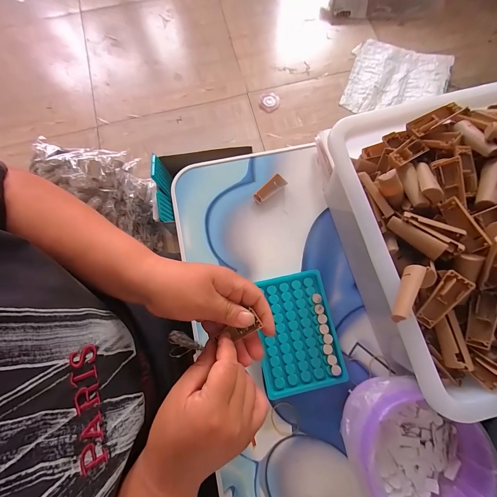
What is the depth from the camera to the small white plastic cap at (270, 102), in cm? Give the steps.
Edges: (258, 102), (279, 102)
Actual size across the line of sight ≈ 8.3 cm
Size in the image = 279 - 258 = 21 px
Focal length ≈ 260 px
Depth = focal length · actual size / size in the image = 260 · 8.3 / 21 = 102.8 cm
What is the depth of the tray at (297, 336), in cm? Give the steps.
Edges: (280, 276), (308, 390)
Actual size across the line of sight ≈ 14.4 cm
Size in the image = √((308 - 280)² + (390 - 276)²) = 117 px
Depth = focal length · actual size / size in the image = 260 · 14.4 / 117 = 32.0 cm
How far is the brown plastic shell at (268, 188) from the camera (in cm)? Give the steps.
Edges: (256, 202), (283, 178)
Actual size across the line of sight ≈ 5.1 cm
Size in the image = √((283 - 256)² + (202 - 178)²) = 36 px
Depth = focal length · actual size / size in the image = 260 · 5.1 / 36 = 36.8 cm
